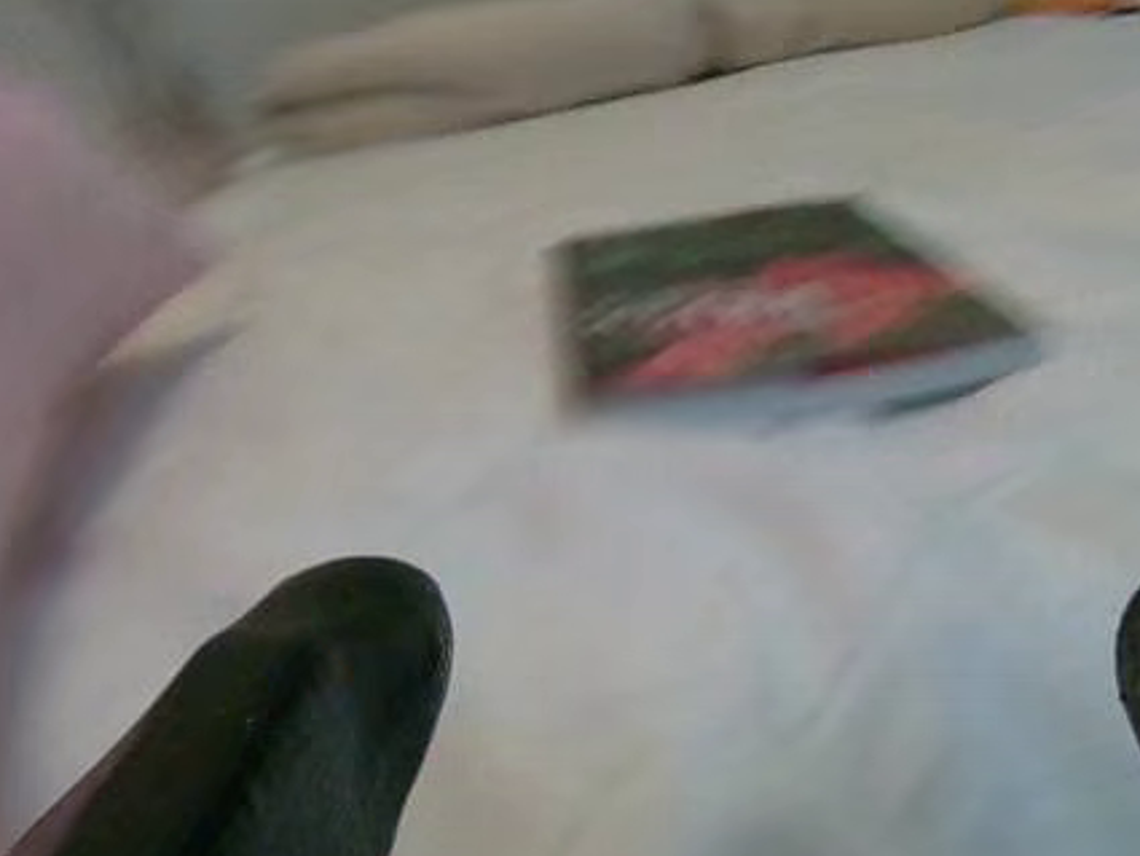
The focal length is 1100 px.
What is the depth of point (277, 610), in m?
0.087
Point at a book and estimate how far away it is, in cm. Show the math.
Position in the image: (789, 309)
Endpoints: (565, 331), (984, 296)
Span in pixels = sqrt((984 - 565)^2 + (331 - 296)^2) = 420 px
Real span ≈ 14.9 cm
Depth = focal length * real span / span in pixels = 1100 * 14.9 / 420 = 39.0 cm
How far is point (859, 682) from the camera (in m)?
0.230
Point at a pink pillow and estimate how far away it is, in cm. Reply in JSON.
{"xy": [4, 256], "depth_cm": 30.8}
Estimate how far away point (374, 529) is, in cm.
29.7
